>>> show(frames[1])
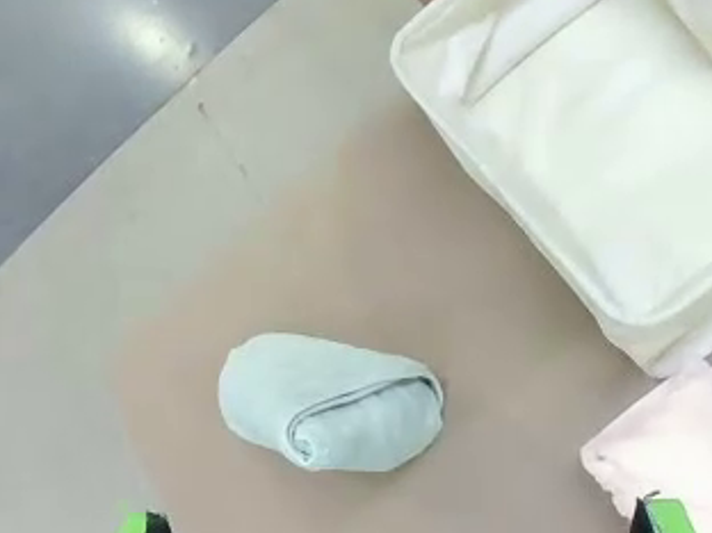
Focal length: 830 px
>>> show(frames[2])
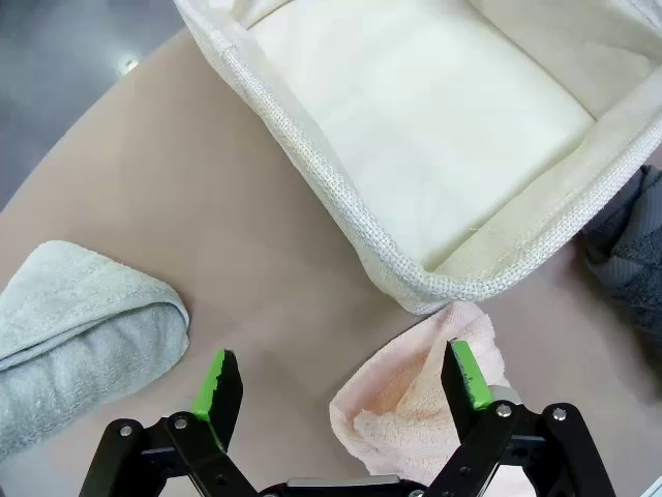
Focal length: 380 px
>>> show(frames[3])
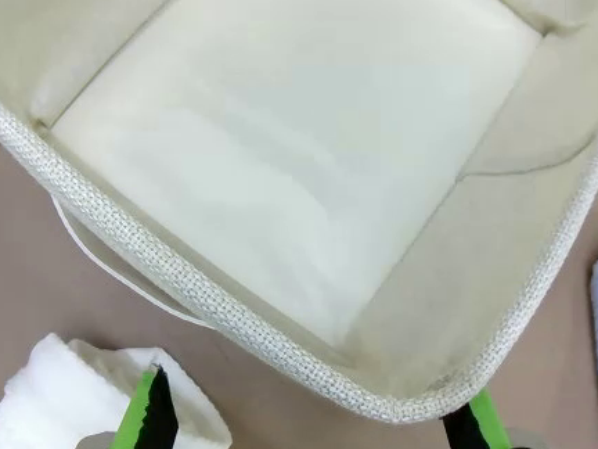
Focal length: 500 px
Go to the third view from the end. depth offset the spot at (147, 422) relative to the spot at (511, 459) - 14.1 cm
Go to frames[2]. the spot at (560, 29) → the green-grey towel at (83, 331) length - 35.2 cm
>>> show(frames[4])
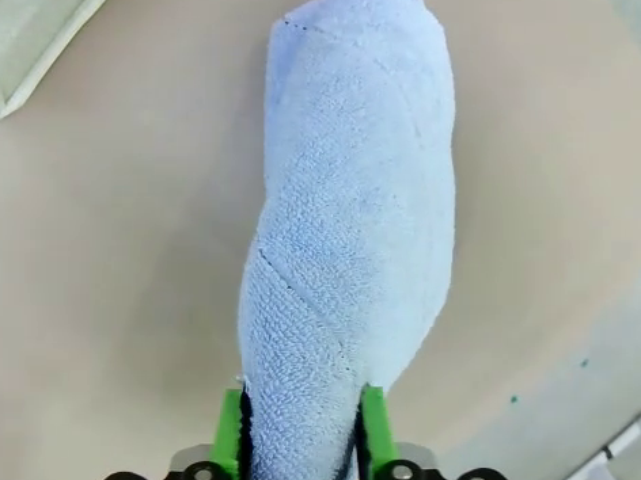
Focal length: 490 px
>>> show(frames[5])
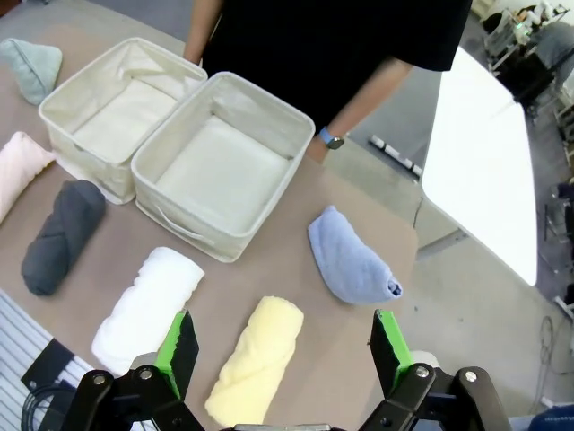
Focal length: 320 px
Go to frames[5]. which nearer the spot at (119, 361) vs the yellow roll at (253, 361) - the spot at (119, 361)
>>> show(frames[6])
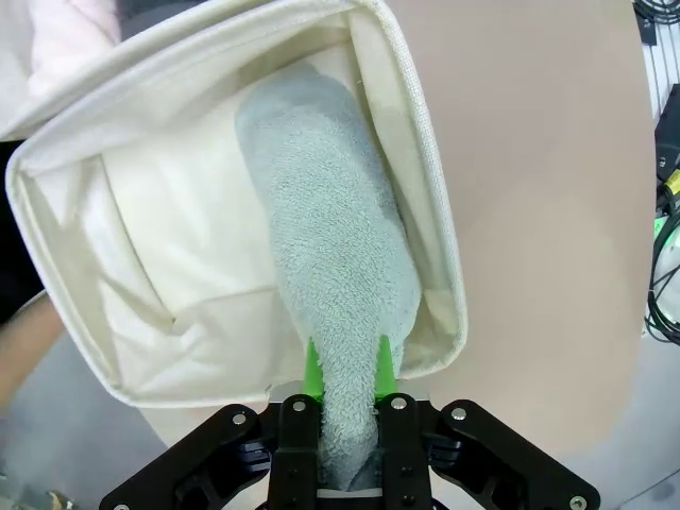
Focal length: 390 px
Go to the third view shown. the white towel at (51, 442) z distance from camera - 16.3 cm
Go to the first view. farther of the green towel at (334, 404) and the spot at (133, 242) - the spot at (133, 242)
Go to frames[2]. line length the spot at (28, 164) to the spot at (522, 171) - 213.5 cm
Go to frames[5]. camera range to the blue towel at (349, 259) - 54.6 cm
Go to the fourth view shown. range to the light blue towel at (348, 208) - 14.6 cm
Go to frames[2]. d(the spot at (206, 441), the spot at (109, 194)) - 27.3 cm
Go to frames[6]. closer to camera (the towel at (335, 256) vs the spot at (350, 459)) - the spot at (350, 459)
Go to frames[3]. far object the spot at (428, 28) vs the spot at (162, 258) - the spot at (428, 28)
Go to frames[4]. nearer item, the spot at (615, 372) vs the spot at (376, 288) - the spot at (376, 288)
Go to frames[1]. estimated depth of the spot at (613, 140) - 59.8 cm
